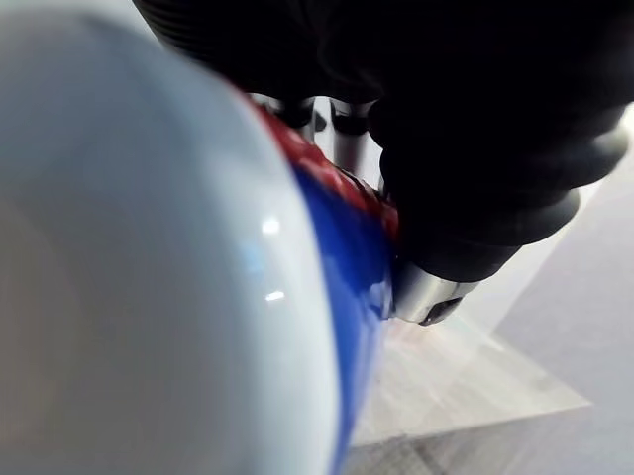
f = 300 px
How far does the spot at (245, 254) sit from the tube @ (338, 238)?
1.8 cm
Check whether the distance from the camera to the spot at (143, 243) is below 10 cm.
yes
Work out which of the spot at (369, 339) and the spot at (173, 421) is closer to the camera.
the spot at (173, 421)
Between the spot at (173, 421) and the spot at (143, 243), what's the distance?
3.2 cm
